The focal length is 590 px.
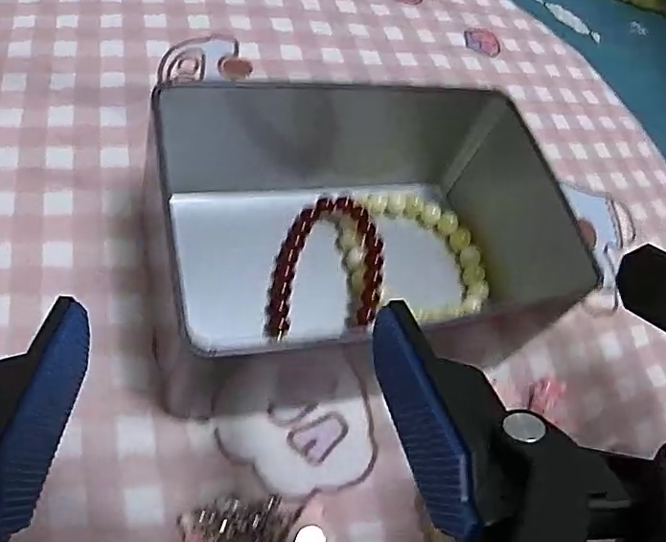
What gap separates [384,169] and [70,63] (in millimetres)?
161

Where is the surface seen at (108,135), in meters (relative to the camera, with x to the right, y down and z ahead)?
(-0.098, -0.058, 0.241)

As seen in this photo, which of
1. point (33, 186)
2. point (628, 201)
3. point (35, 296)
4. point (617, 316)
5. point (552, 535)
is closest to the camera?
point (552, 535)

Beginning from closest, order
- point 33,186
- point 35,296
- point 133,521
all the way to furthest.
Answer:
point 133,521
point 35,296
point 33,186

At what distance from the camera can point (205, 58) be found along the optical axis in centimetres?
28.3

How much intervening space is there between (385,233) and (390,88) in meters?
0.070

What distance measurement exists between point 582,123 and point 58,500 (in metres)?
0.357

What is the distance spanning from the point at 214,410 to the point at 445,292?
113 mm

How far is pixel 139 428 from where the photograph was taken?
188mm

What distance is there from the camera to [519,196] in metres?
0.231

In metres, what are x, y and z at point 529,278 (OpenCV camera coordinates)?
(0.080, 0.005, 0.230)

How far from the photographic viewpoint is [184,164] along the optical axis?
216 millimetres

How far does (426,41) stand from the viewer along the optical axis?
0.350 metres

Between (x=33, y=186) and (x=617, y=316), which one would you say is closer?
(x=33, y=186)

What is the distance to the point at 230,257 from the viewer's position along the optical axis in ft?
0.753

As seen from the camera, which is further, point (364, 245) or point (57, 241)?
point (364, 245)

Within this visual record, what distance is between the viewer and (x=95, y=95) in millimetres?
250

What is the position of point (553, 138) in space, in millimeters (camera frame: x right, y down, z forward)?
(137, -75, 338)

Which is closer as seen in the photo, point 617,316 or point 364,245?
point 364,245

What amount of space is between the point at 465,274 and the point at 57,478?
182mm

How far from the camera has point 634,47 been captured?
3.578ft

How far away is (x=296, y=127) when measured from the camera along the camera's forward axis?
0.214 meters

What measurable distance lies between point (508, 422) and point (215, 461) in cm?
13.4
